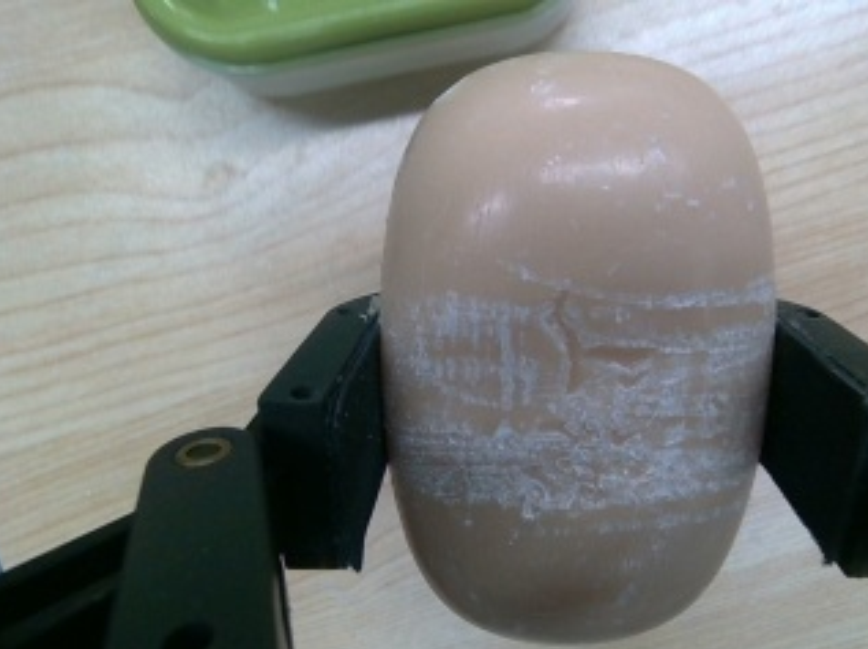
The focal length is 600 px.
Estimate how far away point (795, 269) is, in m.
0.157
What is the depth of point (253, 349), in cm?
15.6
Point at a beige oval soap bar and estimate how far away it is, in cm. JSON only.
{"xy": [579, 291], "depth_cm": 6.9}
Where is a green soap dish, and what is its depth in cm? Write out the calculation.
Location: (286, 47)
Edge pixels: (173, 47), (524, 47)
Apparent span = 524 - 173 = 351 px
Actual span ≈ 7.3 cm
Depth = focal length × actual span / apparent span = 600 × 7.3 / 351 = 12.5 cm
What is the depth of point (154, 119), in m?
0.148
